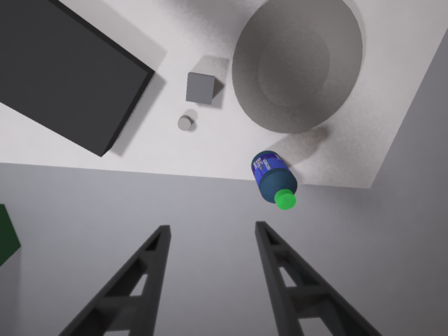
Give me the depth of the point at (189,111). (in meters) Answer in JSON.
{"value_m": 0.386}
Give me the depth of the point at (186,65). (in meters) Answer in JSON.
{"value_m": 0.352}
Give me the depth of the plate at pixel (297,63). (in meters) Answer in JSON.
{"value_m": 0.357}
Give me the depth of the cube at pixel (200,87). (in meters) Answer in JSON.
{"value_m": 0.332}
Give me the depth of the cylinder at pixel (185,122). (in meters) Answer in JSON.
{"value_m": 0.374}
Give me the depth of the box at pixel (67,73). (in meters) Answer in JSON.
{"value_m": 0.308}
